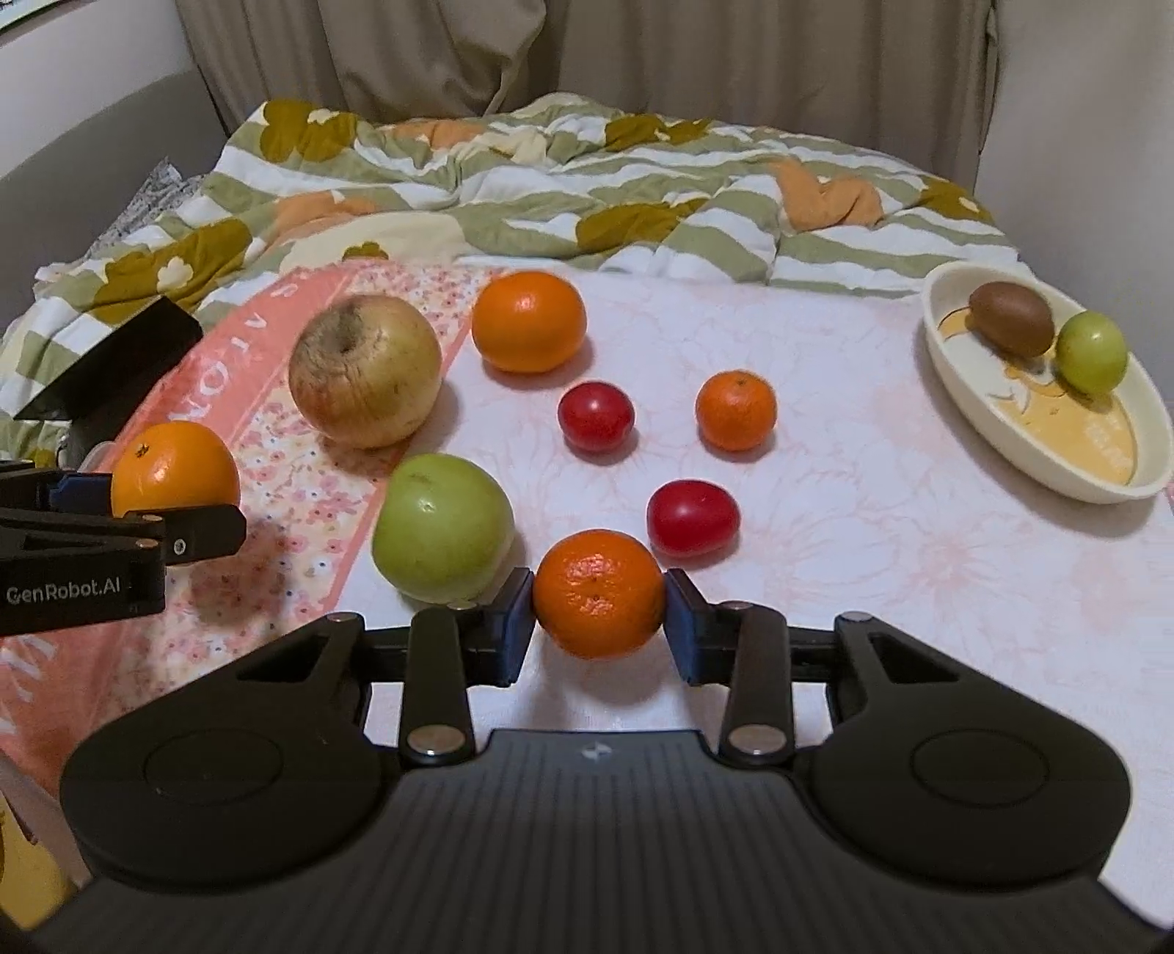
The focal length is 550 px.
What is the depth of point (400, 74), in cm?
106.1
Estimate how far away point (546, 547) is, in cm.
21.0
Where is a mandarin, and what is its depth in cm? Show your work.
Location: (599, 593)
Opposite edges: (533, 594), (665, 594)
Size in the image = 665 − 533 = 132 px
Physical size ≈ 3.1 cm
Distance = focal length × physical size ÷ size in the image = 550 × 3.1 ÷ 132 = 12.9 cm
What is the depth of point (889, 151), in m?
1.150
